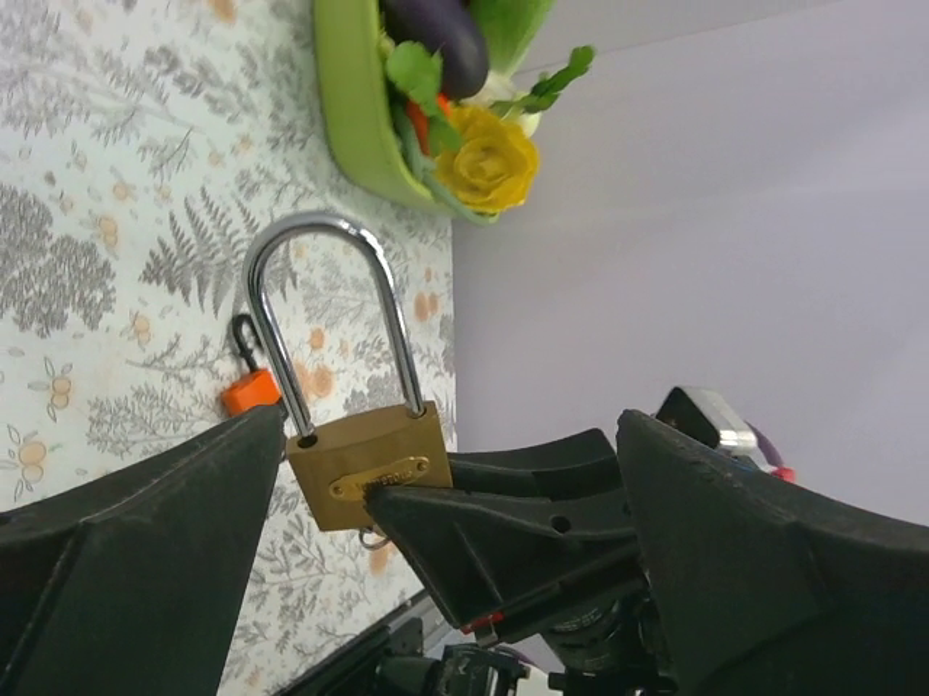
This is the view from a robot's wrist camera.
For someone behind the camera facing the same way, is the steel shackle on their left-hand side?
Yes.
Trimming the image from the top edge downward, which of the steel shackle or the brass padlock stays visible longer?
The brass padlock.
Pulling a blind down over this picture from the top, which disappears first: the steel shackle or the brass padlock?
The steel shackle.
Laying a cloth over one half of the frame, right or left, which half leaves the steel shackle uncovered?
Right.
